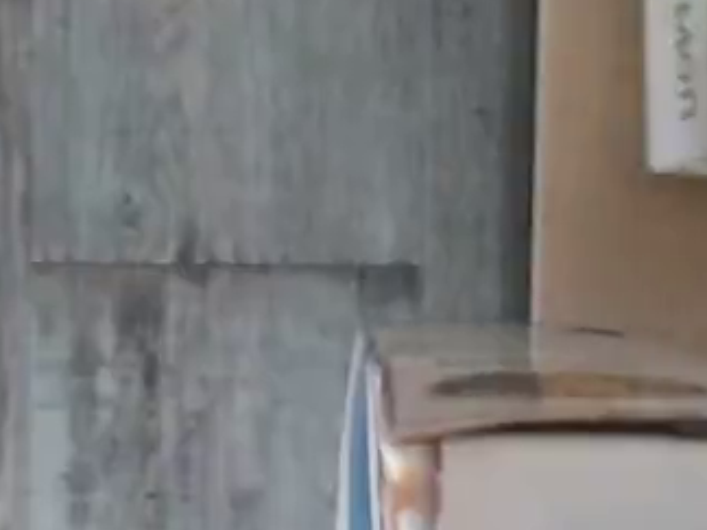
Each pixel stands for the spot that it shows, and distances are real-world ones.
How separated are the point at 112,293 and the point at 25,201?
4.2cm

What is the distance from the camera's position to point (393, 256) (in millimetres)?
445

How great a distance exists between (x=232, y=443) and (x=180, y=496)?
0.03m

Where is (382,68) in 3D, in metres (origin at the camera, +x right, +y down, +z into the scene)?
(0.010, -0.067, 0.446)

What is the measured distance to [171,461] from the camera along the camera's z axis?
1.457ft

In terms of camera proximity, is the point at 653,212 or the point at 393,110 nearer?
the point at 653,212

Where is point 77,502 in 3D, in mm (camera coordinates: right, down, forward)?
(-92, 80, 444)

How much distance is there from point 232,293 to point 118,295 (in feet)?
0.12

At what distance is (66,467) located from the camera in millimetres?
444

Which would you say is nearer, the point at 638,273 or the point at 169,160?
the point at 638,273

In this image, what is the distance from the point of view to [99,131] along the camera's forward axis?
0.45 m

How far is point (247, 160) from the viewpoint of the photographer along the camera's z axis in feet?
1.46

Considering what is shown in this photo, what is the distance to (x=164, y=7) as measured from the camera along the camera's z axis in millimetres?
447

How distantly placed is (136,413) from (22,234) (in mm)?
71

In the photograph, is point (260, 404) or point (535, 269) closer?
point (535, 269)

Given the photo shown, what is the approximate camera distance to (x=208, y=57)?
17.58 inches

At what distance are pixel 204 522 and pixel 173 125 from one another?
0.440ft

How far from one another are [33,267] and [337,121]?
0.11 meters

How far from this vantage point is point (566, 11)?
36.7 cm

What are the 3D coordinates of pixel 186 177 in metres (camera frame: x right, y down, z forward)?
(-0.056, -0.029, 0.445)

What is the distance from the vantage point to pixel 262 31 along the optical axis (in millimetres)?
447
